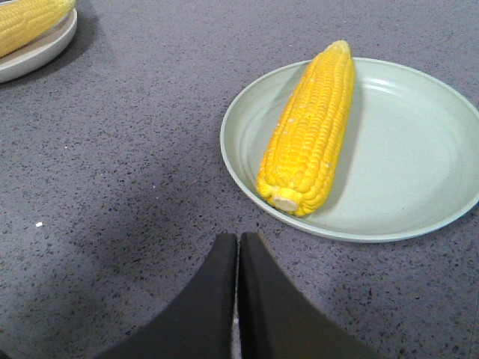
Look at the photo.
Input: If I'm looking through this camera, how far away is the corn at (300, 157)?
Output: 24.8 centimeters
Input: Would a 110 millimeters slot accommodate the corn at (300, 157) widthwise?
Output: Yes
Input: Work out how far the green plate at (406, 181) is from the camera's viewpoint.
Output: 27.6 centimeters
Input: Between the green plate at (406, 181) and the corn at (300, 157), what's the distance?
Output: 8.8 centimeters
